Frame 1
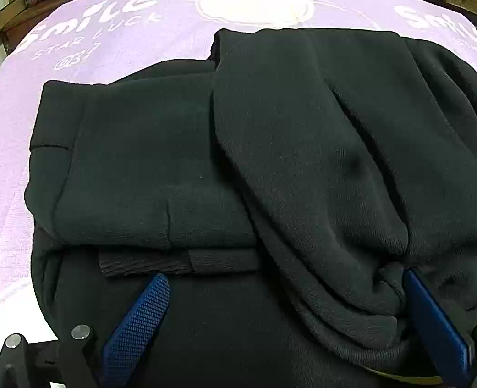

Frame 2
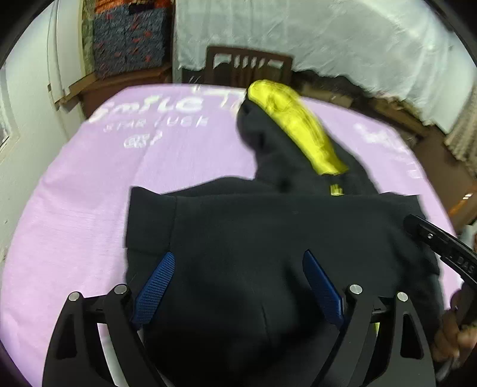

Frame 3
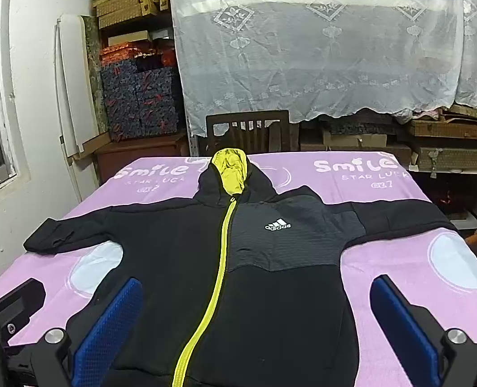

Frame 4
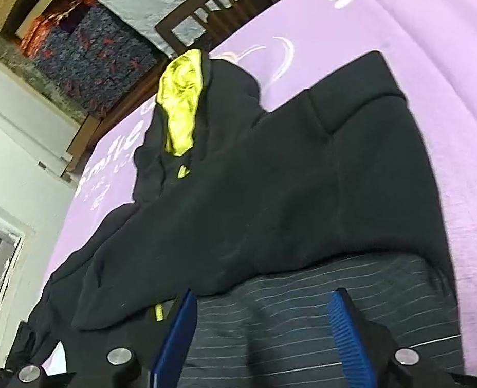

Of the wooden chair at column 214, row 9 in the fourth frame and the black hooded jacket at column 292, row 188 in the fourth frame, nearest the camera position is the black hooded jacket.
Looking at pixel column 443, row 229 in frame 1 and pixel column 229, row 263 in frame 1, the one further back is pixel column 229, row 263 in frame 1.
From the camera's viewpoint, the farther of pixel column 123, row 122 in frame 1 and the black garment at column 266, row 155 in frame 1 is pixel column 123, row 122 in frame 1.
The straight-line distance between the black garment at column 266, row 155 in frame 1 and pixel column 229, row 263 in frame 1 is 4.6 cm.
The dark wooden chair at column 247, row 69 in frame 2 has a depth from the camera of 60.7 cm.
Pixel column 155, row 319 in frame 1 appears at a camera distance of 10.1 cm.
